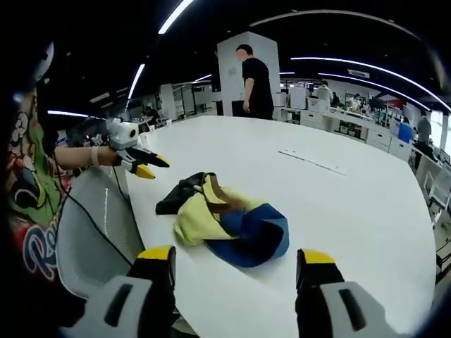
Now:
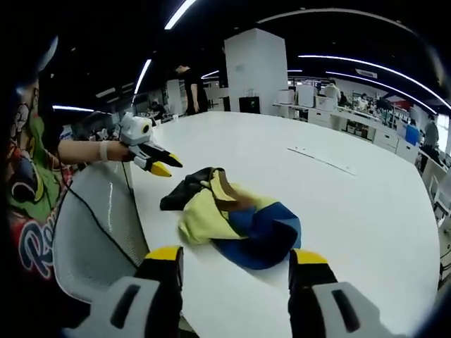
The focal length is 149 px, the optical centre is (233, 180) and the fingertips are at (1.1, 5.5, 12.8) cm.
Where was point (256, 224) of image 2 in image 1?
[246, 225]
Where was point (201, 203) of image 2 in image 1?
[194, 206]
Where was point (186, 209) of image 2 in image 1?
[180, 212]
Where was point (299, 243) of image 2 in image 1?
[287, 241]
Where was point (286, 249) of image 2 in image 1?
[273, 247]
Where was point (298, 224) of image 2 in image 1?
[285, 223]
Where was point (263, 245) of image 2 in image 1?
[253, 244]
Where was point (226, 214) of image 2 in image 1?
[218, 216]
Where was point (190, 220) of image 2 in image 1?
[184, 222]
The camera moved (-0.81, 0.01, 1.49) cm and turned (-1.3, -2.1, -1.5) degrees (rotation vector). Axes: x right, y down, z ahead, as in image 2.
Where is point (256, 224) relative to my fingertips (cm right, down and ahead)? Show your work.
In image 1: (246, 225)
Lens distortion: small
Without the rotation = (246, 225) rotated by (1.3, 2.1, 1.5) degrees = (250, 222)
Parallax in x = 250 − 256 = -6 px, too small to triangulate
Depth ≈ 22.4 cm
Right of the camera ≈ 3.6 cm
Down from the camera ≈ 6.9 cm
From the fingertips = (right, down, depth) − fingertips = (3.6, 6.9, 22.4) − (1.1, 5.5, 12.8) = (2.5, 1.4, 9.6) cm
Between the fingers? no
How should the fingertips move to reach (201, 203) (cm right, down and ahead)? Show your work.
In image 1: (194, 206)
Lens distortion: small
Without the rotation = (194, 206) rotated by (1.3, 2.1, 1.5) degrees = (199, 201)
Parallax in x = 199 − 201 = -2 px, too small to triangulate
Depth ≈ 26.1 cm
Right of the camera = (x − centre x) × depth ÷ focal length = (201 − 233) × 26.1 ÷ 149 = -5.6 cm
Down from the camera = (y − centre y) × depth ÷ focal length = (203 − 180) × 26.1 ÷ 149 = 4.0 cm
From the fingertips = (right, down, depth) − fingertips = (-5.6, 4.0, 26.1) − (1.1, 5.5, 12.8) = (-6.7, -1.5, 13.3) cm
Between the fingers? no
